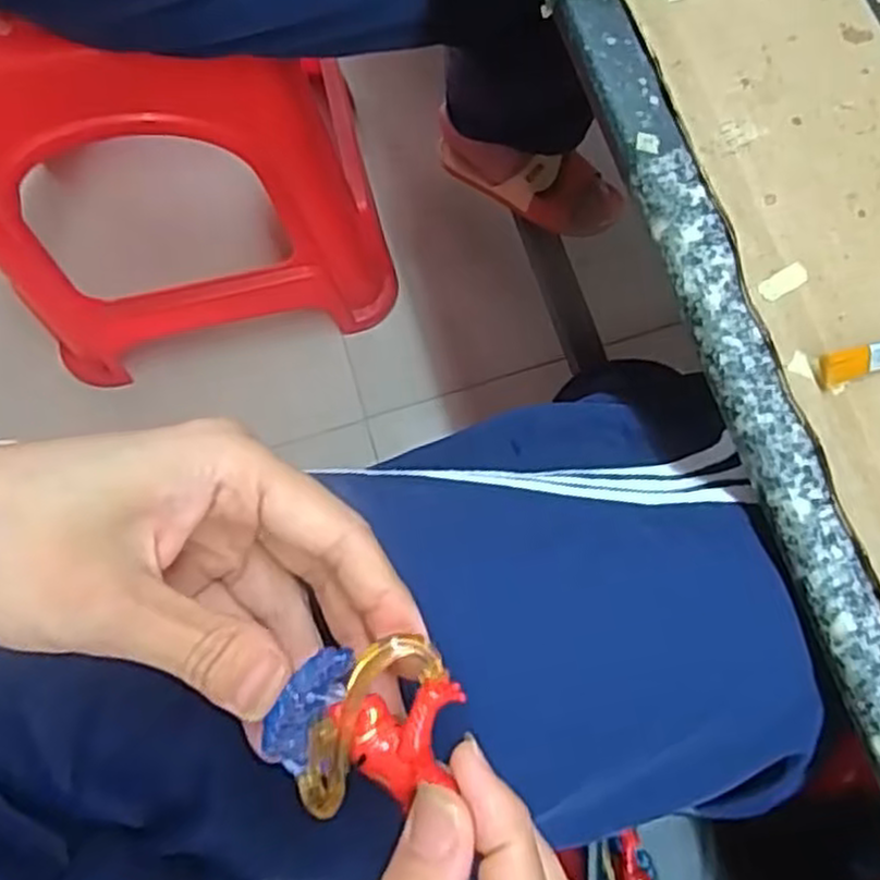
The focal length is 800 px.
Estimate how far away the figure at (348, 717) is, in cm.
20.4
